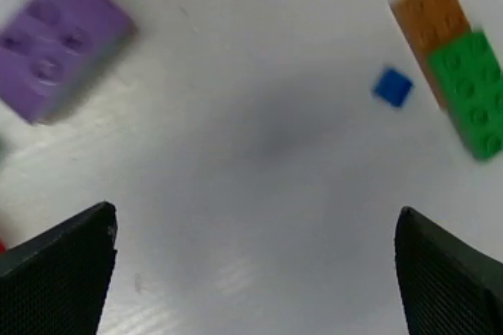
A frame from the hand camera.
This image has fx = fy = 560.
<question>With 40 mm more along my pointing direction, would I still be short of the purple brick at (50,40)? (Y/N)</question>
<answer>Y</answer>
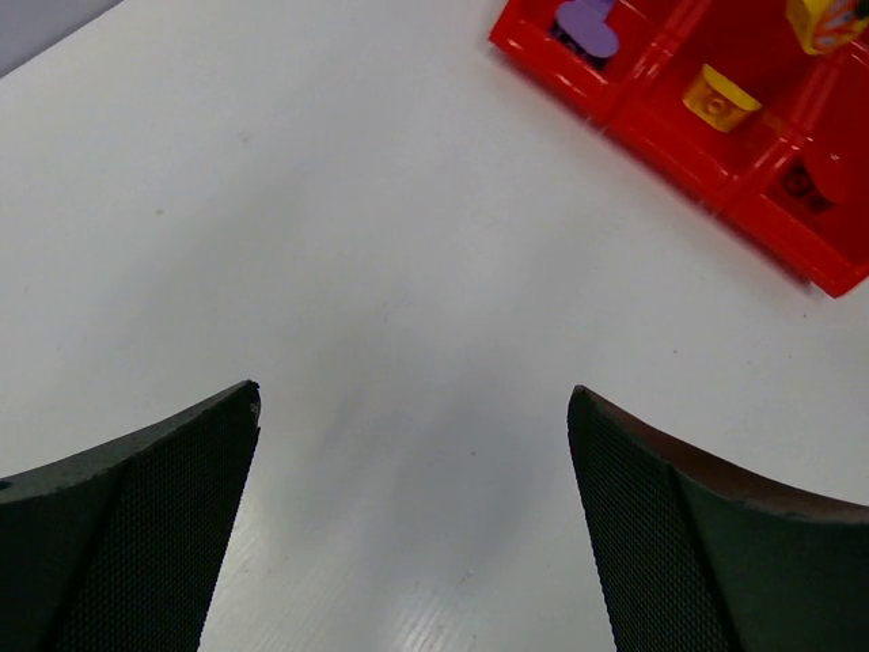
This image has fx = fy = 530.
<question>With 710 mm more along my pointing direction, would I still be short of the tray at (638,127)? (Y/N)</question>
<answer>N</answer>
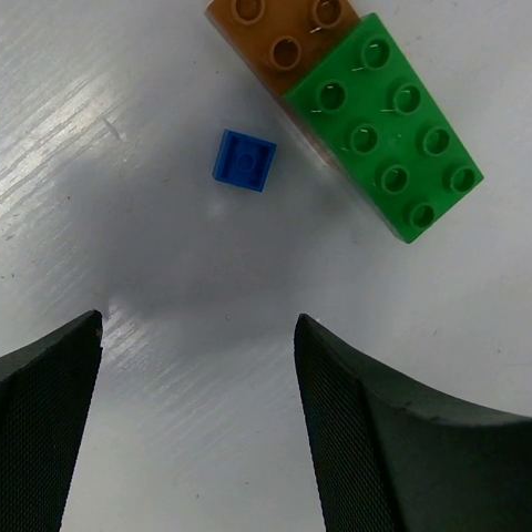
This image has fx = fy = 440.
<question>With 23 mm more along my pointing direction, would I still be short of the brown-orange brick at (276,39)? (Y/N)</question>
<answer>Y</answer>
